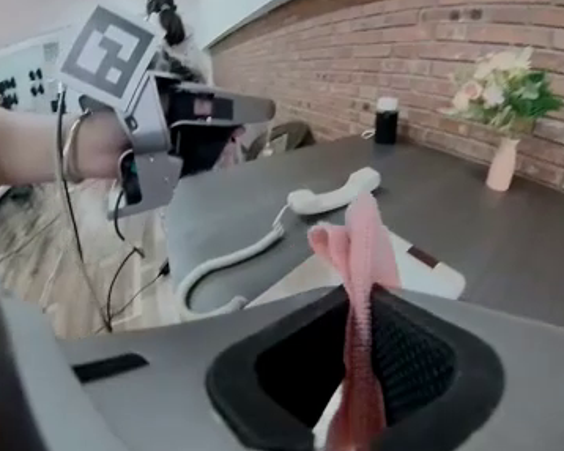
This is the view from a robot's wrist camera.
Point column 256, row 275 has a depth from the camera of 35.8 centimetres.
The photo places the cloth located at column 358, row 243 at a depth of 11.0 centimetres.
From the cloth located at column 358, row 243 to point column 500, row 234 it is 39.3 centimetres.
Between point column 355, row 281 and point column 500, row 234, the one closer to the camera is point column 355, row 281.
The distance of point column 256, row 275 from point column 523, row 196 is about 59.5 centimetres.
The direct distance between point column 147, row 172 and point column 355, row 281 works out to 17.4 centimetres.
